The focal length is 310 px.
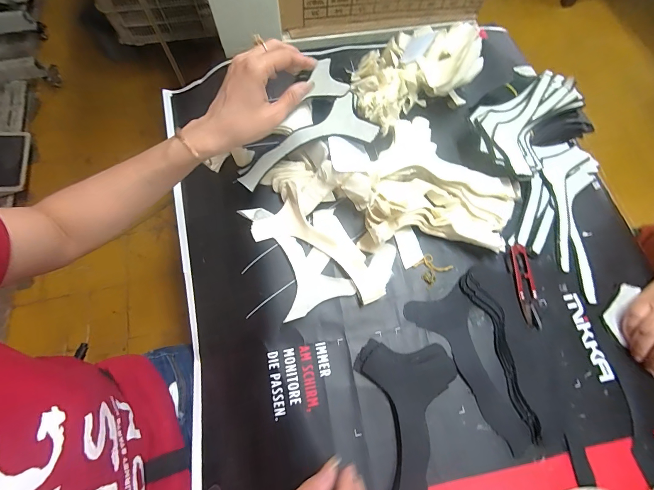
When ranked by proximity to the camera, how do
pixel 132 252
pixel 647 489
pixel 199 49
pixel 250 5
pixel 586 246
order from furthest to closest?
pixel 199 49 → pixel 132 252 → pixel 250 5 → pixel 586 246 → pixel 647 489

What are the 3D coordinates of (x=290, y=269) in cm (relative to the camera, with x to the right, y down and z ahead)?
(-4.7, 3.1, 39.0)

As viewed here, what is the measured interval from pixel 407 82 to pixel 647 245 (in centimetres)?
49.0

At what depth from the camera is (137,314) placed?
1109 mm

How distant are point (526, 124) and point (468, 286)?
238 mm

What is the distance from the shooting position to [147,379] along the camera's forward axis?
0.405m

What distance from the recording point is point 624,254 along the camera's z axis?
0.404 meters

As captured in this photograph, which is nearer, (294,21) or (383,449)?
(383,449)

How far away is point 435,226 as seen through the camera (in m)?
0.394

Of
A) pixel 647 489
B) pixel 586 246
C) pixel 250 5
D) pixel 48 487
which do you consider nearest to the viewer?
pixel 48 487

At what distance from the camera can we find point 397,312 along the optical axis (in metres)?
0.375

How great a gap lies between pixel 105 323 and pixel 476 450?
1.190 m

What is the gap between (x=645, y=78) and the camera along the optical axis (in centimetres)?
145.2

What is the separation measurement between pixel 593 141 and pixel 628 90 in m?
0.249

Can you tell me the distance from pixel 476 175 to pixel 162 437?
0.506 meters

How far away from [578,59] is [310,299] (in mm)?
2063

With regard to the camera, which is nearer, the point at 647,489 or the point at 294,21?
the point at 647,489

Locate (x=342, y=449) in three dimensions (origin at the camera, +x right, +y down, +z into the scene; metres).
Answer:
(0.016, 0.215, 0.324)

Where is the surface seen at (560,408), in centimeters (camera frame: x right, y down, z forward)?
(26.2, 18.3, 34.4)

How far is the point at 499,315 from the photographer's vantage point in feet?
1.212

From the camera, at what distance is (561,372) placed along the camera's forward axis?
0.357m

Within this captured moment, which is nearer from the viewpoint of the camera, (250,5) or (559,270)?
(559,270)

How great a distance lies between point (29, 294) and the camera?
1042 mm
